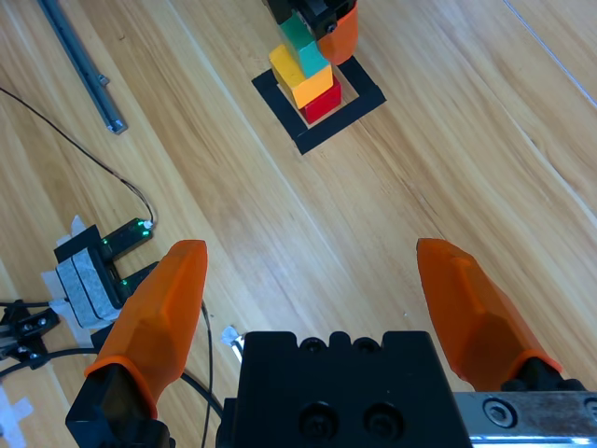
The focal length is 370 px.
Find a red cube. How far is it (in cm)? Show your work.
Position in the image: (330, 98)
Edges: (306, 120), (340, 86)
Apparent size = sqrt((340 - 306)^2 + (120 - 86)^2) = 48 px
Real size: about 4.6 cm
Distance = focal length * real size / apparent size = 370 * 4.6 / 48 = 35.5 cm
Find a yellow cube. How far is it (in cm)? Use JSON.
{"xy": [301, 89], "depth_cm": 31.4}
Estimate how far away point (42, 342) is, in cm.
38.7
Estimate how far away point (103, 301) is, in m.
0.36
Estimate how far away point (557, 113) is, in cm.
34.6
